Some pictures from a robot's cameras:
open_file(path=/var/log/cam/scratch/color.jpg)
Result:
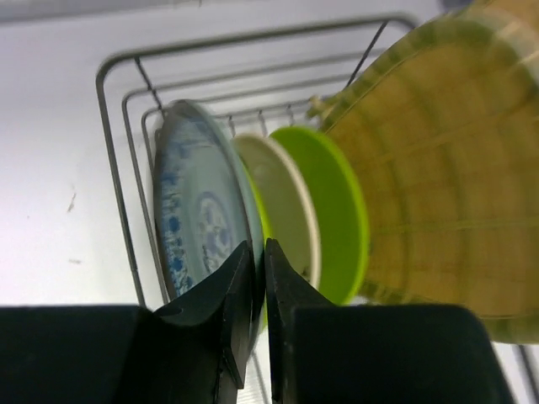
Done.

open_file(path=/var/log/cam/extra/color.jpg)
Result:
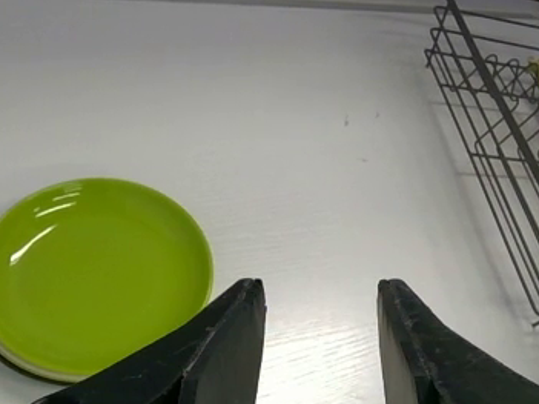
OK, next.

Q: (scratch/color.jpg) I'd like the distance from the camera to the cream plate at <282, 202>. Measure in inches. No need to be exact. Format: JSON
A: {"value_in": 9}
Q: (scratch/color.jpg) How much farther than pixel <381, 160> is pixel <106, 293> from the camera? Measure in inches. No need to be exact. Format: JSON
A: {"value_in": 2}
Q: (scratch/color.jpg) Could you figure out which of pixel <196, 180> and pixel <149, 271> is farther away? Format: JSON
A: {"value": "pixel <149, 271>"}
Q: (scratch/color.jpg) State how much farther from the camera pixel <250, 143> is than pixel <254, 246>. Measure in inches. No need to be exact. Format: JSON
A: {"value_in": 4}
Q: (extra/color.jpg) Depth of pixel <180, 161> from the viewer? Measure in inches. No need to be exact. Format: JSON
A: {"value_in": 21}
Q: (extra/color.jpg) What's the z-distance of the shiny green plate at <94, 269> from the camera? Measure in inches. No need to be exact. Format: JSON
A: {"value_in": 17}
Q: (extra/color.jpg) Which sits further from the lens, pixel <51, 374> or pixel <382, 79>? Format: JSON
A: {"value": "pixel <382, 79>"}
